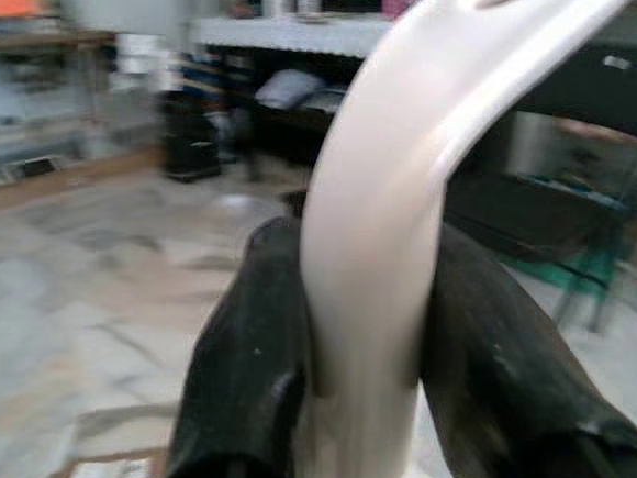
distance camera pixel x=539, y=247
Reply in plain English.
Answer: The image puts pixel x=539, y=247 at a depth of 33.2 inches.
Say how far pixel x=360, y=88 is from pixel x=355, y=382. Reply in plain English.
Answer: The estimated distance from pixel x=355, y=382 to pixel x=360, y=88 is 1.8 inches.
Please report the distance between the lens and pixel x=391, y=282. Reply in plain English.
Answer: From the lens, pixel x=391, y=282 is about 2.5 inches away.
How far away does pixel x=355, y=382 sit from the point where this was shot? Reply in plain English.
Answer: The camera depth at pixel x=355, y=382 is 2.9 inches.
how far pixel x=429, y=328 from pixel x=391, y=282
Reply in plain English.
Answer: The segment joining pixel x=429, y=328 and pixel x=391, y=282 has a length of 0.6 inches.
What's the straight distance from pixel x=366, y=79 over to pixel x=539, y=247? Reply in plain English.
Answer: The actual distance between pixel x=366, y=79 and pixel x=539, y=247 is close to 34.5 inches.
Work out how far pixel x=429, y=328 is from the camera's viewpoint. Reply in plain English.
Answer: From the lens, pixel x=429, y=328 is about 2.8 inches away.
